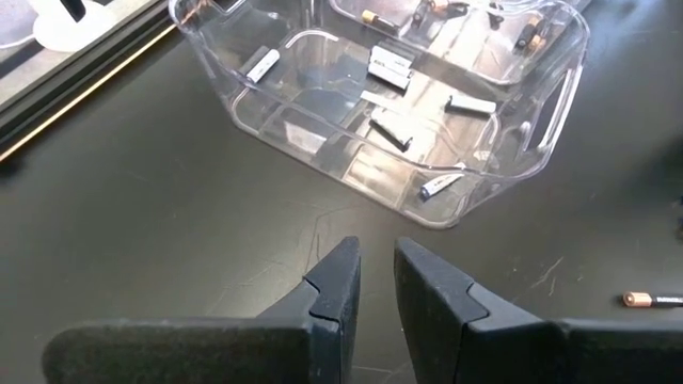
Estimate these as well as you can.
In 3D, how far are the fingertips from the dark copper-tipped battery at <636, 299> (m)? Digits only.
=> 0.250
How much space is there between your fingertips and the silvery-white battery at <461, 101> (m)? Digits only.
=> 0.255
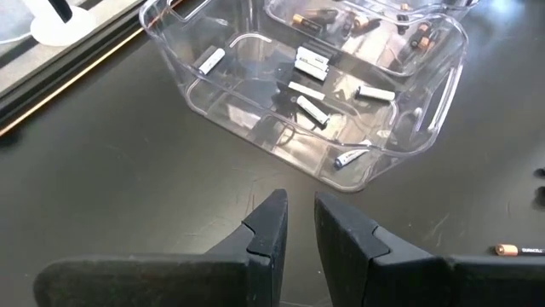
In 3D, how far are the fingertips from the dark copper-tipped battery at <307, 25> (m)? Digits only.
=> 0.336
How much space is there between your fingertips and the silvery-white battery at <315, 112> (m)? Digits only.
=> 0.215
